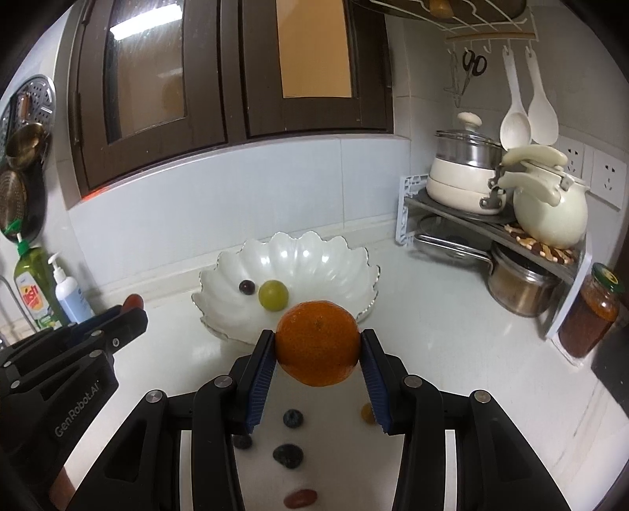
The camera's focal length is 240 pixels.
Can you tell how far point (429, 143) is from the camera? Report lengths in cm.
Approx. 50 cm.
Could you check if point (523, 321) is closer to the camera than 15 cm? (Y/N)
N.
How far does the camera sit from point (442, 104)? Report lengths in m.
Approx. 0.45 m.
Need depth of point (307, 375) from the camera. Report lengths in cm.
Approx. 11 cm.
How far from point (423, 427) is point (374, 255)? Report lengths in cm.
Approx. 49 cm.
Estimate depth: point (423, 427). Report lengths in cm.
Approx. 5 cm.
